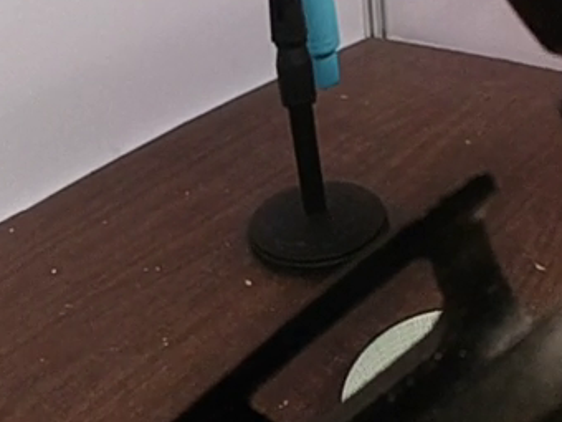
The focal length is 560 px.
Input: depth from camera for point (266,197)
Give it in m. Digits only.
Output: 0.490
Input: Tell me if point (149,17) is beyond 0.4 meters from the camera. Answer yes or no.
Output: Yes
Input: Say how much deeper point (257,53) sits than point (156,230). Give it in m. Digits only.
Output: 0.277
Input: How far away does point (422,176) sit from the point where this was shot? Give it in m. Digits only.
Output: 0.478
